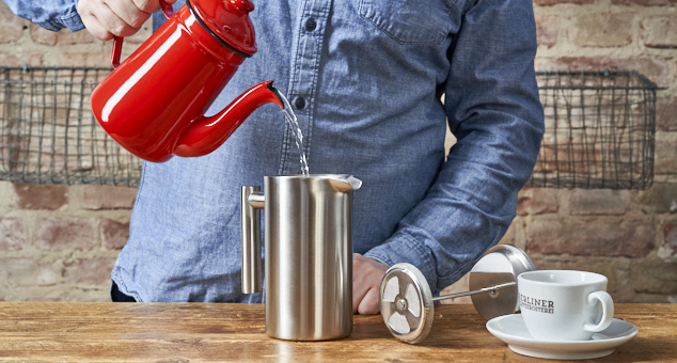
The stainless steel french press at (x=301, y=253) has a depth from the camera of 40.5 inches.
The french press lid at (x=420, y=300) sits 40.0 inches from the camera.
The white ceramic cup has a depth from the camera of 38.6 inches.
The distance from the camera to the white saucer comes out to 38.2 inches.
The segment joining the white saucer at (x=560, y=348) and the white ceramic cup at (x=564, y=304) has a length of 1.8 inches.
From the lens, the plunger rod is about 44.3 inches away.
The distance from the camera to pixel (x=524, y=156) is 57.0 inches.
